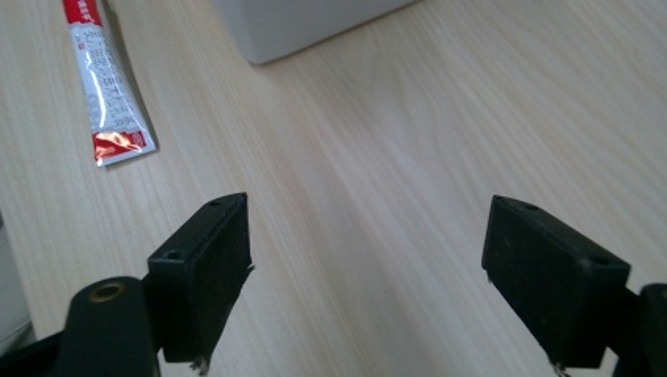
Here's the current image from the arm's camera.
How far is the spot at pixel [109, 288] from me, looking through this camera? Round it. About 0.06 meters
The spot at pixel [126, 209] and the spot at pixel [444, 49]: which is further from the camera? The spot at pixel [444, 49]
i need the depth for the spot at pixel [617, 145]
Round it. About 0.23 meters
